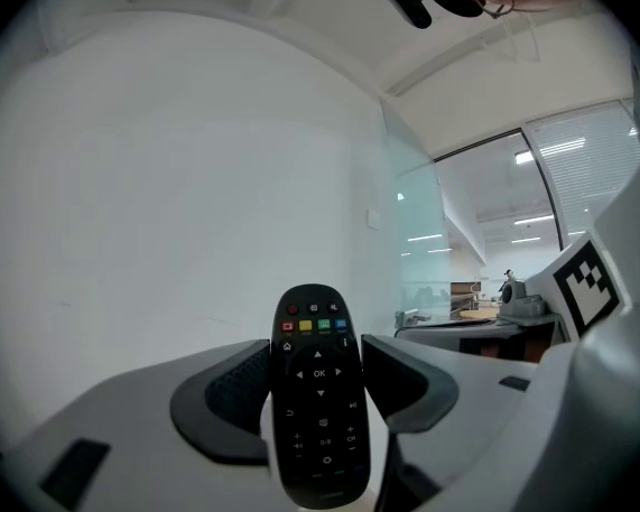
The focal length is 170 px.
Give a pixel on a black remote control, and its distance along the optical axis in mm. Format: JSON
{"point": [316, 393], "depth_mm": 89}

